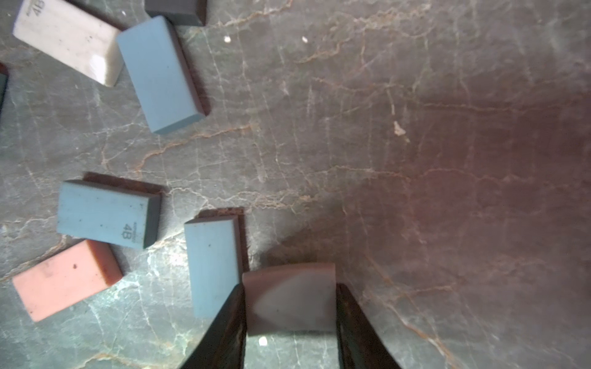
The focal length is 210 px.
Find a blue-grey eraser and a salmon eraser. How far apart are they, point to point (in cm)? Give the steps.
Blue-grey eraser: pixel (103, 213), depth: about 10.1 cm
Salmon eraser: pixel (83, 271), depth: about 10.2 cm
Offset across the image: about 3.0 cm
Depth offset = 10.2 - 10.1 = 0.1 cm
Distance = sqrt(offset across the image^2 + depth offset^2) = sqrt(3.0^2 + 0.1^2) = 3.0 cm
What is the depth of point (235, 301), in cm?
8.2
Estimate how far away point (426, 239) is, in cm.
10.6
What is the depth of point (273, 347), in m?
0.112
